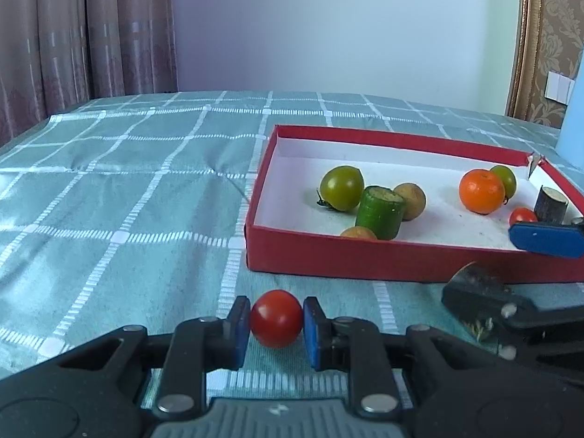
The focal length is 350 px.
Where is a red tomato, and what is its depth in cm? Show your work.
Position in the image: (276, 316)
Edge pixels: (276, 290), (276, 348)
Span in the image = 348 - 290 = 58 px
Real span: about 2.5 cm
Depth = focal length * real span / span in the image = 350 * 2.5 / 58 = 15.1 cm
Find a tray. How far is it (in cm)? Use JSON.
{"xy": [292, 234], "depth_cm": 19.5}
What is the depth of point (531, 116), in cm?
87.2
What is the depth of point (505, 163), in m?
0.34
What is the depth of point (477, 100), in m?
1.01
